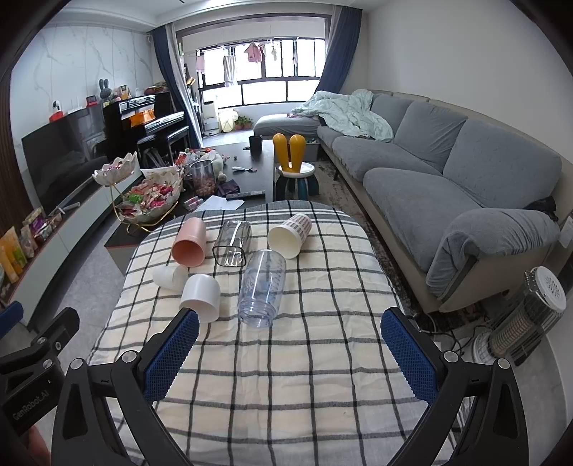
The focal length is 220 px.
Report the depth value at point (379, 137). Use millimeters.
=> 1673
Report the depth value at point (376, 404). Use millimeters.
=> 232
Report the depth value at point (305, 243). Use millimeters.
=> 494
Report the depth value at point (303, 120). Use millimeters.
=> 2230
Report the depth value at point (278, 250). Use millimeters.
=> 458
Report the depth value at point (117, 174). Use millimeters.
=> 550
